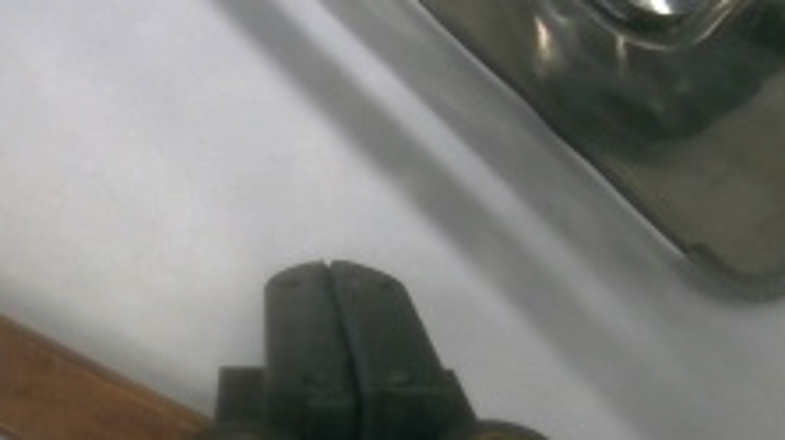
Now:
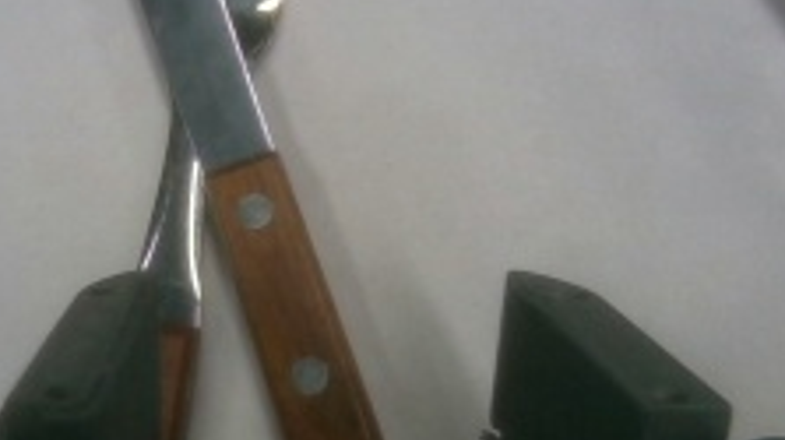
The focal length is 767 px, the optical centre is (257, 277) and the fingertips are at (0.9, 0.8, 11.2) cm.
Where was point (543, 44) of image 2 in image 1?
[66, 165]
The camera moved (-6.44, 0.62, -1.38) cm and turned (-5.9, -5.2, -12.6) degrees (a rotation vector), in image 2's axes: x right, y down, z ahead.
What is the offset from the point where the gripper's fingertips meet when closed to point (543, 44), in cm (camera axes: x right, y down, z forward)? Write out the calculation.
Same point in image 1: (66, 165)
Lens distortion: small
Without the rotation = (66, 165) rotated by (5.9, 5.2, 12.6) degrees = (172, 54)
Parallax in x = 172 - 543 = -371 px
Pixels from centre = 172 - 257 = -85 px
Depth = (focal length × move right - pixels from centre × move ahead) / parallax = (767 × (-6.44) - (-85) × (-1.38)) / (-371) = (-4939.48 - 117.3) / (-371) = -5056.78 / (-371) = 13.6 cm
Right of the camera = (x - centre x) × depth / focal length = (543 - 257) × 13.6 / 767 = 5.1 cm
Down from the camera = (y - centre y) × depth / focal length = (44 - 277) × 13.6 / 767 = -4.1 cm
From the fingertips = (right, down, depth) - fingertips = (5.1, -4.1, 13.6) - (0.9, 0.8, 11.2) = (4.2, -4.9, 2.4) cm
Would the fingertips close on that exact spot? no
